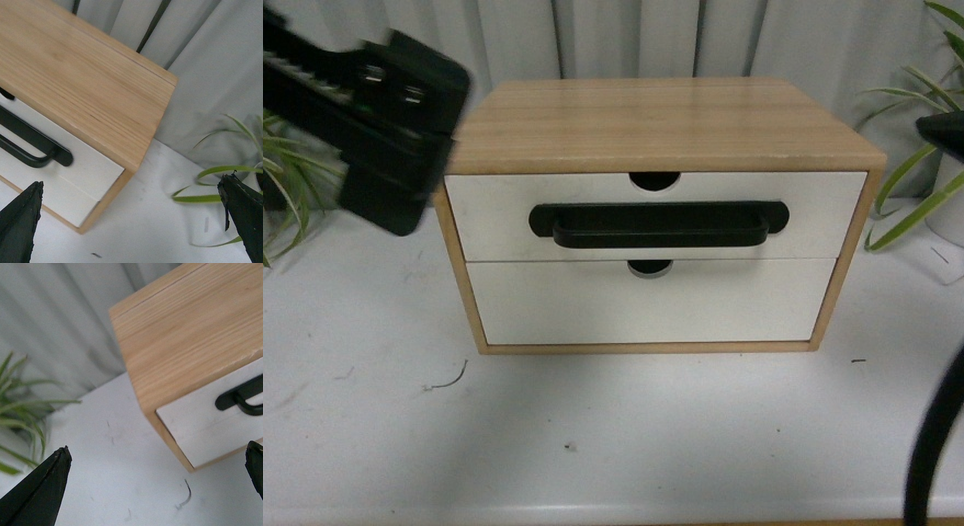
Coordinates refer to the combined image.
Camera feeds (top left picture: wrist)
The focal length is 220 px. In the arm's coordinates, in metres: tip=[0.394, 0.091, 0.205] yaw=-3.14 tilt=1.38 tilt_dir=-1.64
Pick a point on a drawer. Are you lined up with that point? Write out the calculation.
Drawer: at (94, 164)
Going straight down, the gripper lands at: (73, 245)
Gap right in the image ≈ 0.021 m
Gap up in the image ≈ 0.099 m
Image right, in the arm's axes = (cos(yaw), sin(yaw)) = (cos(-3.14), sin(-3.14)) = (-1.000, -0.002)
Image up, in the arm's axes = (-sin(yaw), cos(yaw)) = (0.002, -1.000)
Move = gap right × image right + gap up × image up = 0.021 × (-1.000, -0.002) + 0.099 × (0.002, -1.000) = (-0.021, -0.099) m
Goal = tip + move = (0.394, 0.091) + (-0.021, -0.099) = (0.373, -0.008) m
Distance to move = √((-0.021)² + (-0.099)²) = 0.101 m
Lined up (within 0.02 m)? 0.101 ≥ 0.02, so no
